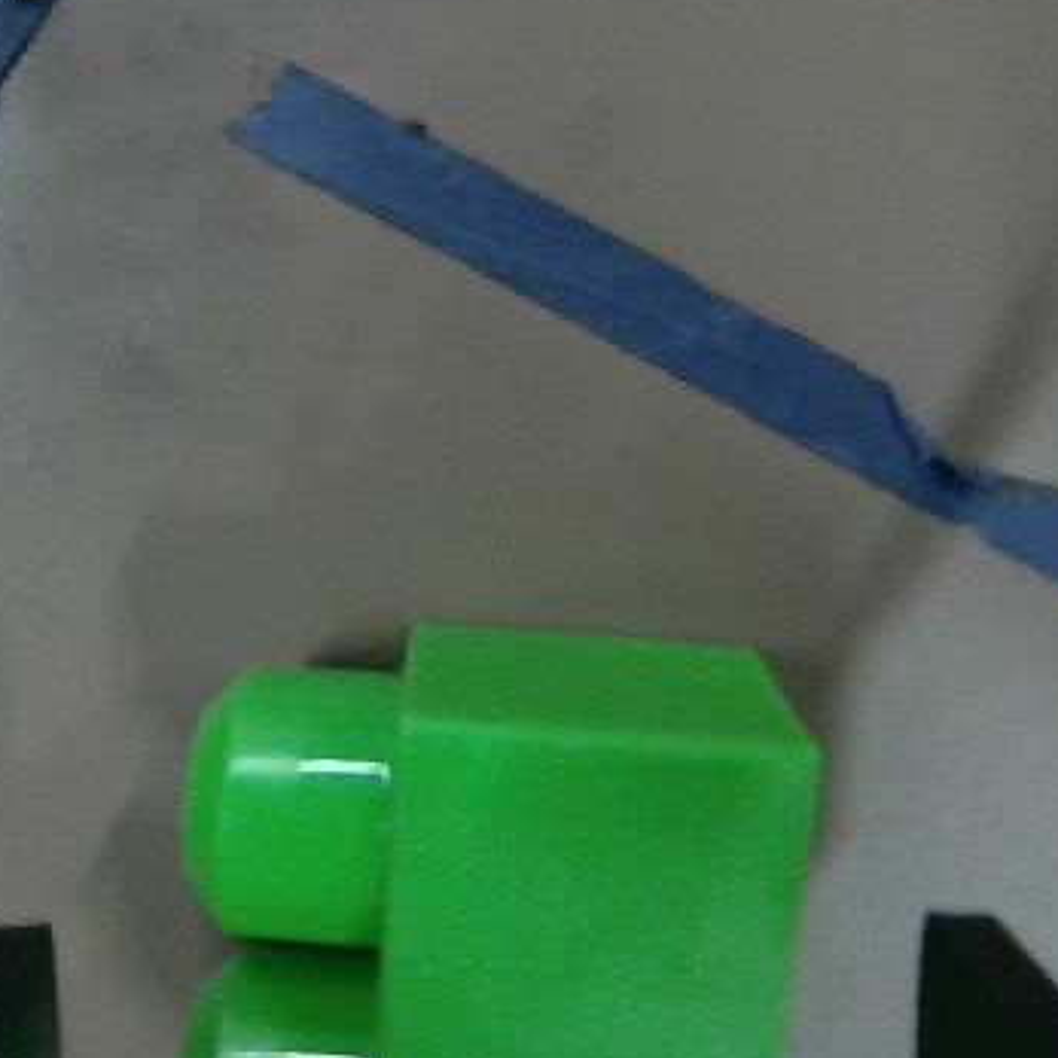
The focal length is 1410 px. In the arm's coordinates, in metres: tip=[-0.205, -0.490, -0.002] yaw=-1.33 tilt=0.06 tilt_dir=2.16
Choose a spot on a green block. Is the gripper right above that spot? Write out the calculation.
Green block: pixel (556, 824)
Going straight down, the gripper lands at: (483, 962)
Error right in the picture ≈ 0.007 m
Error up in the picture ≈ 0.029 m
Picture right, in the arm's axes = (cos(yaw), sin(yaw)) = (cos(-1.33), sin(-1.33)) = (0.238, -0.971)
Picture up, in the arm's axes = (-sin(yaw), cos(yaw)) = (0.971, 0.238)
Move = error right × picture right + error up × picture up = 0.007 × (0.238, -0.971) + 0.029 × (0.971, 0.238) = (0.030, 0.000) m
Goal = tip + move = (-0.205, -0.490) + (0.030, 0.000) = (-0.175, -0.490) m
Length of the move = √(0.030² + 0.000²) = 0.030 m
Lined up (within 0.02 m)? 0.030 ≥ 0.02, so no
